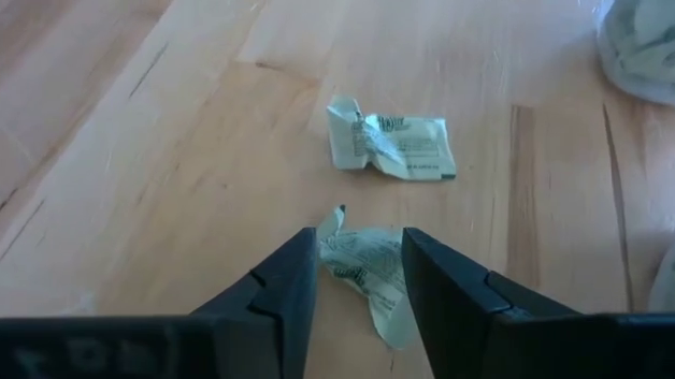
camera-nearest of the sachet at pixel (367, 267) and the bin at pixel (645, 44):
The sachet
